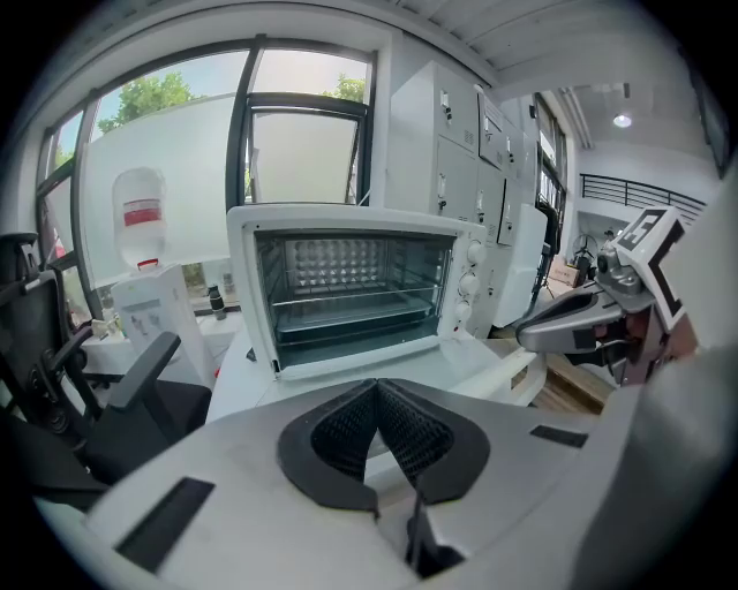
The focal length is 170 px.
| the spot at pixel (221,281) depth (from camera) | 111.2cm |
| the spot at pixel (370,141) / the spot at pixel (477,206) distance | 89.8cm |
| the spot at pixel (370,141) z distance from camera | 102.6cm |
